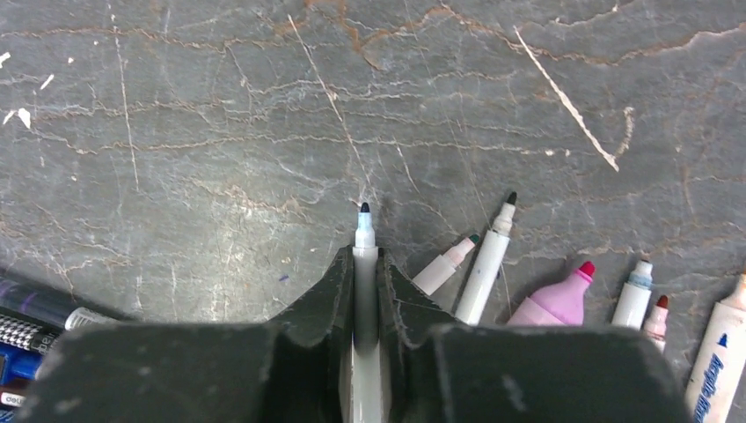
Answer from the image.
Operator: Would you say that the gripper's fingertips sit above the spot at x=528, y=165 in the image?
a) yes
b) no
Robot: b
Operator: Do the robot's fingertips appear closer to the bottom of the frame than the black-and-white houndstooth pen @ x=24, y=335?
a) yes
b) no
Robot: b
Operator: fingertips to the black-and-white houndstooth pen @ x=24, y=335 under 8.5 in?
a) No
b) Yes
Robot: b
